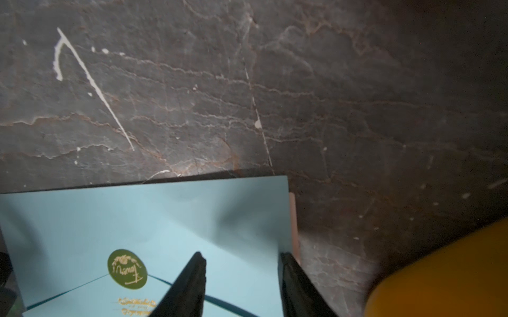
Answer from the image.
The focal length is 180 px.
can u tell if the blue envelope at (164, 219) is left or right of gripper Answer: left
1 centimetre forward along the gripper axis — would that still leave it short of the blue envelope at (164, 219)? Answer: yes
